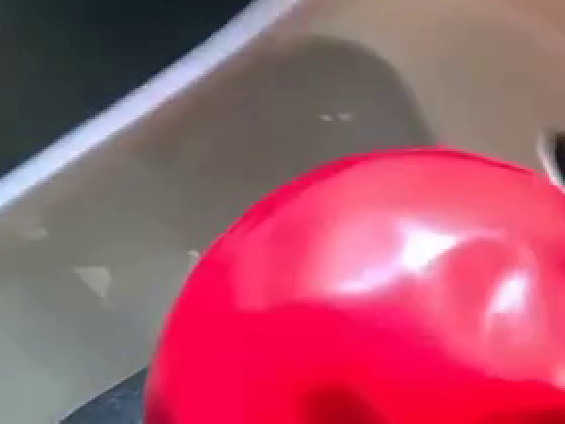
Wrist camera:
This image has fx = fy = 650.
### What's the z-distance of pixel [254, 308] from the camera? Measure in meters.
I'd estimate 0.070 m.

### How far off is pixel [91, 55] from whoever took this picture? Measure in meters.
Roughly 0.148 m.

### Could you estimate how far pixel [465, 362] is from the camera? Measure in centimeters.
Its depth is about 6.0 cm.

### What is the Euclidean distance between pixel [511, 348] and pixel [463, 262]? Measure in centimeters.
Roughly 1.0 cm.

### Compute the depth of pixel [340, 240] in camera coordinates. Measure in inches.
The camera is 2.7 in from pixel [340, 240].

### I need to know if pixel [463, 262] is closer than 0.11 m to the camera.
yes

